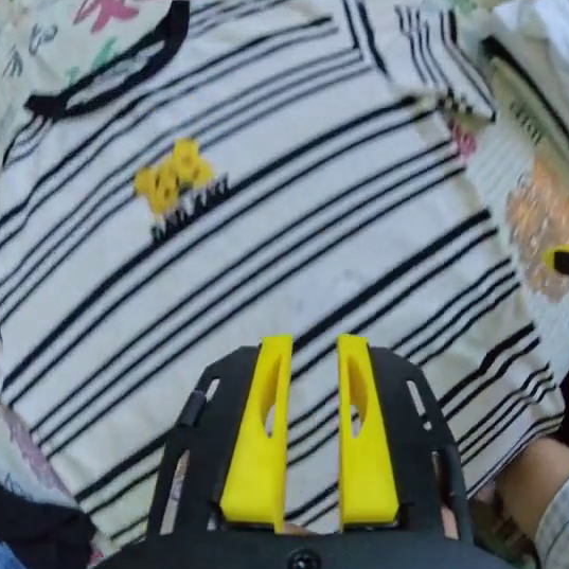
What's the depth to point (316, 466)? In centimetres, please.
It's 25.0 centimetres away.

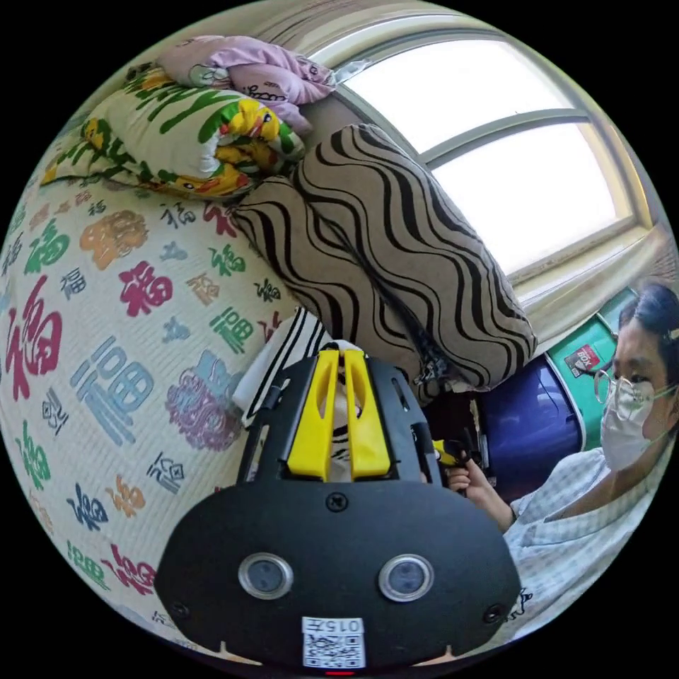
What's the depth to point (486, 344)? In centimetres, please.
It's 53.1 centimetres away.

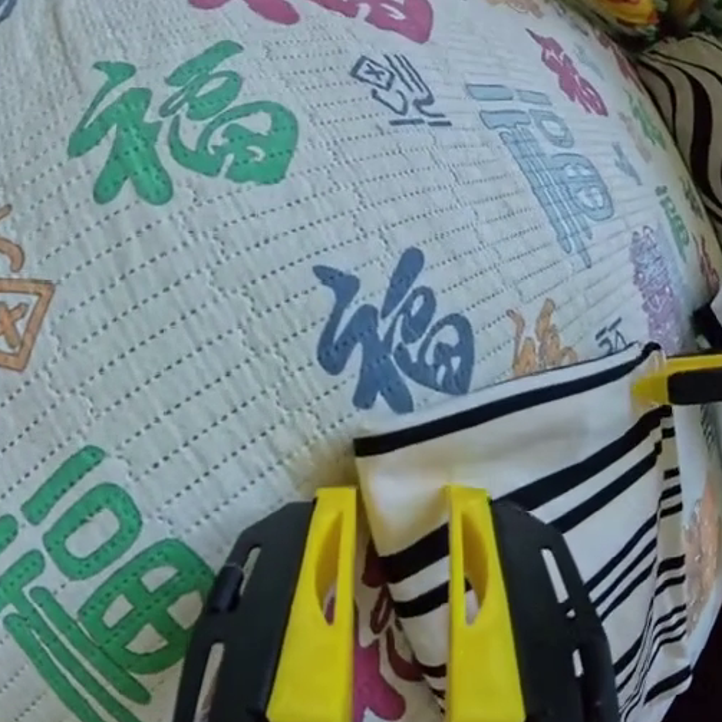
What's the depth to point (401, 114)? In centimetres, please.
It's 21.2 centimetres away.

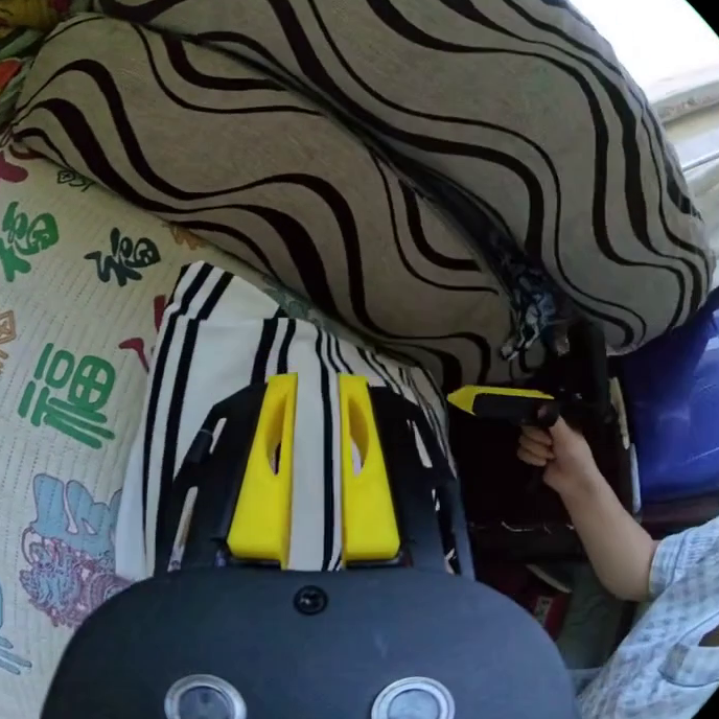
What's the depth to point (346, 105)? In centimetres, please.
It's 23.7 centimetres away.

